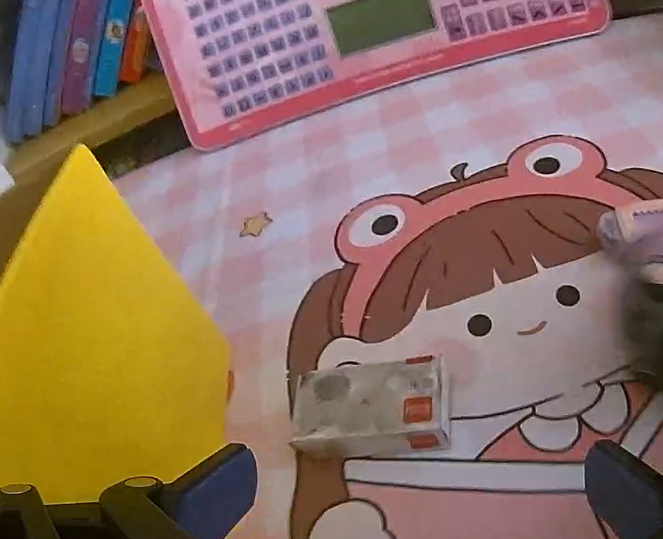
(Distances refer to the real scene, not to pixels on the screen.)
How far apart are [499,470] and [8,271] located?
6.29 inches

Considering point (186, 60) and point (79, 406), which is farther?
point (186, 60)

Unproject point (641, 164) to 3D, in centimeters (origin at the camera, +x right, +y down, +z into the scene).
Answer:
(14.7, -5.4, 24.7)

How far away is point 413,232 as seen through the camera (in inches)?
10.59

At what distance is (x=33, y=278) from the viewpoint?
146 millimetres

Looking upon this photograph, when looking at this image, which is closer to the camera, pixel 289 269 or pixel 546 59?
pixel 289 269

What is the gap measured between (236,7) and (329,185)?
160 millimetres

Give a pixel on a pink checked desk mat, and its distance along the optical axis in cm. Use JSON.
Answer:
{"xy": [653, 88], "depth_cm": 28.6}

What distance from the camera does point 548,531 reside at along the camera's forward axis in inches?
5.98

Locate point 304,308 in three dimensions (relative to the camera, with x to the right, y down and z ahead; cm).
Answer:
(-1.2, 1.7, 26.0)

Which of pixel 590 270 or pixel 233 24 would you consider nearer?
pixel 590 270

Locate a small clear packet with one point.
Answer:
(372,407)

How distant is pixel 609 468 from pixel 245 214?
0.856 ft

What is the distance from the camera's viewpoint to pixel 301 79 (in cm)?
38.4

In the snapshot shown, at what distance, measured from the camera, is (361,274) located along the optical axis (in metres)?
0.262

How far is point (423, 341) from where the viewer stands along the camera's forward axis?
0.222 metres

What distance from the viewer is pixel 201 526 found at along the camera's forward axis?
10.9cm

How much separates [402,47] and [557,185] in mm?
170

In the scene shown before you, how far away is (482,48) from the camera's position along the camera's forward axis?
363mm
